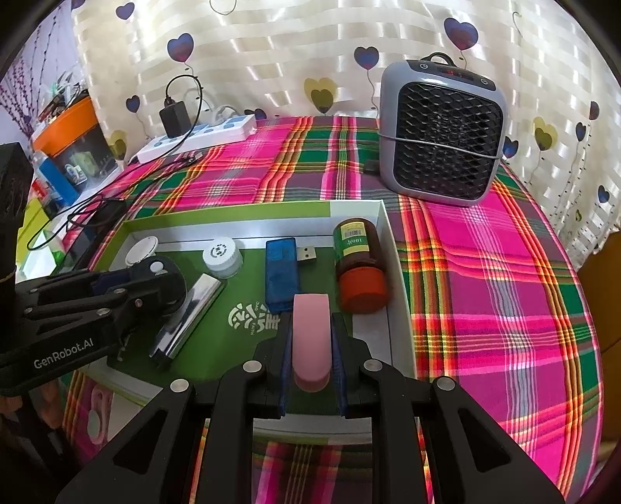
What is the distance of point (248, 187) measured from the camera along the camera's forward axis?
246 millimetres

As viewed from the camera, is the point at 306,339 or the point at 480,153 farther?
the point at 480,153

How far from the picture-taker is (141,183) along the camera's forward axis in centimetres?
31.3

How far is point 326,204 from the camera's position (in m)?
0.165

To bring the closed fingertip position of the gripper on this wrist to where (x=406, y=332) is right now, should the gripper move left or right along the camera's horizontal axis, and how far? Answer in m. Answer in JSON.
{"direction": "right", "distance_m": 0.046}

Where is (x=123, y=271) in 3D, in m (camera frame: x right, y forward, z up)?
(-0.133, 0.133, -0.008)

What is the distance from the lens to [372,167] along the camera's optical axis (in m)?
0.250

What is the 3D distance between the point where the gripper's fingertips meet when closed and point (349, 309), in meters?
0.025

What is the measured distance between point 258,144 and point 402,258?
0.917 ft

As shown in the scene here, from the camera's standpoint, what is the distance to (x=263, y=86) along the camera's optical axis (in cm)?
35.6

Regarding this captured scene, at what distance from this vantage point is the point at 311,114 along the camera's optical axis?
15.67 inches

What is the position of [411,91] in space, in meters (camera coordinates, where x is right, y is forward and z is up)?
(0.078, 0.135, 0.128)

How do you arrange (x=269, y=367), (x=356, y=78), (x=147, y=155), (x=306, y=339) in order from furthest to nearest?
(x=147, y=155), (x=356, y=78), (x=306, y=339), (x=269, y=367)

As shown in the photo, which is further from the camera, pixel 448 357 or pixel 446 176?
pixel 446 176

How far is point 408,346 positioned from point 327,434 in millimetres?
64

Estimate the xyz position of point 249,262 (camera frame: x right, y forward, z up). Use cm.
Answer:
(-4.5, 17.9, -0.2)

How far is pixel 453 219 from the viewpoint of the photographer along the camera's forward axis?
193mm

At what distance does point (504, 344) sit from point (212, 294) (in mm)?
207

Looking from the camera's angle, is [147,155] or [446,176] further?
[147,155]

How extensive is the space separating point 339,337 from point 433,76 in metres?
0.189

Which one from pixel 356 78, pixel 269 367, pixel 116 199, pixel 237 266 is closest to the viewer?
pixel 269 367

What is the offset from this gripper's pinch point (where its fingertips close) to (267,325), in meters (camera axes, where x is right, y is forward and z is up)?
(-0.027, 0.017, -0.005)

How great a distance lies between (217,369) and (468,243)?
215 millimetres

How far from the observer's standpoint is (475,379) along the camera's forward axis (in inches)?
4.19

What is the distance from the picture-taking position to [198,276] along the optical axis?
6.88 inches

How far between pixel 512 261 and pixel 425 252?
0.094 meters

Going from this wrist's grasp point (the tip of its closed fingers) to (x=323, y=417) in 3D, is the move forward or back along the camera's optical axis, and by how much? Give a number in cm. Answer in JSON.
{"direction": "back", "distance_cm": 2.2}
